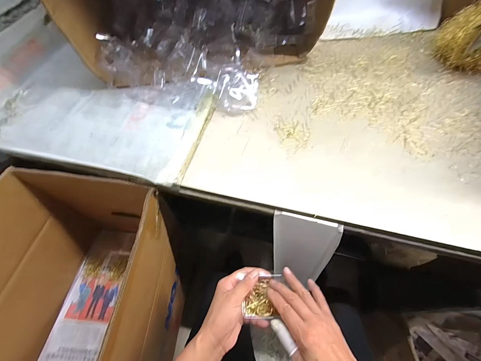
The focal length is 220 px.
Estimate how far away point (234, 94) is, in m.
0.471
